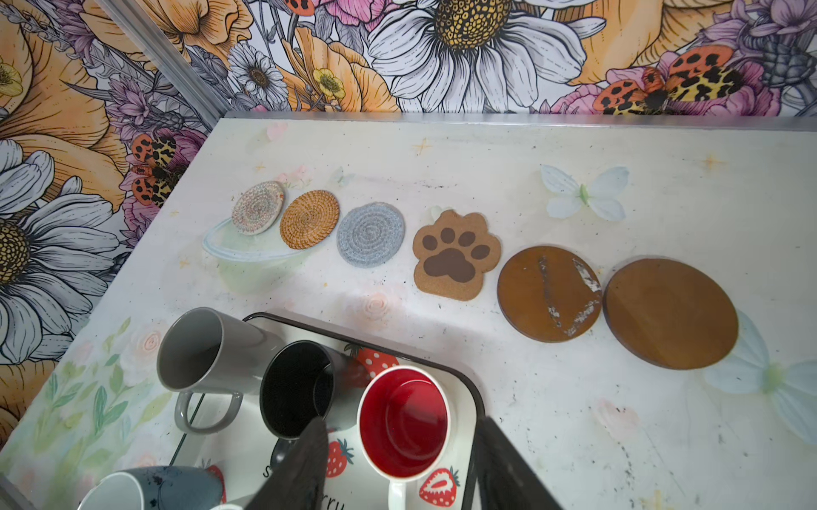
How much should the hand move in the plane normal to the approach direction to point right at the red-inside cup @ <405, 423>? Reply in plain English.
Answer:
The alignment correction needed for the red-inside cup @ <405, 423> in the end effector's frame is 0.8 cm to the right and 20.0 cm down.
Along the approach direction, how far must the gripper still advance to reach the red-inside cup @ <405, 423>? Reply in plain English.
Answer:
The axial distance from the jaws to the red-inside cup @ <405, 423> is 15.2 cm.
